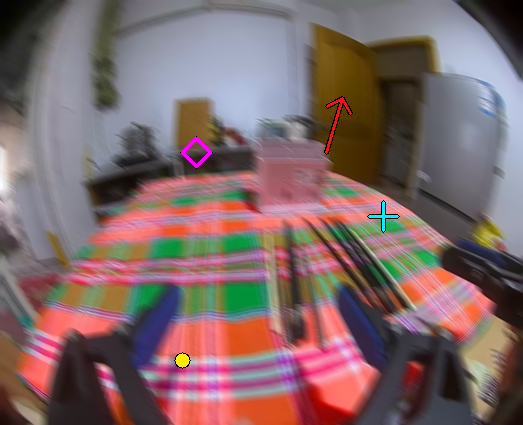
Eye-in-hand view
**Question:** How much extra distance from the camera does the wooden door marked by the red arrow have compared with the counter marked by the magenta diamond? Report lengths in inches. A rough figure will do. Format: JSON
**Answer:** {"result_in": 8}

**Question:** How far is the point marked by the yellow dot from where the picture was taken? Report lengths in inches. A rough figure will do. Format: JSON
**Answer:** {"result_in": 6}

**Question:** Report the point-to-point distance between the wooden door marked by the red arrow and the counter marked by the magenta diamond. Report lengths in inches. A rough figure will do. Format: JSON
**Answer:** {"result_in": 55}

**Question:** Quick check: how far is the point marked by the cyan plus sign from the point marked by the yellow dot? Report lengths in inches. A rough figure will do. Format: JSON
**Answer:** {"result_in": 18}

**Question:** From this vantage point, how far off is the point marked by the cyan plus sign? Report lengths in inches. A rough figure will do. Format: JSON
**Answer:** {"result_in": 15}

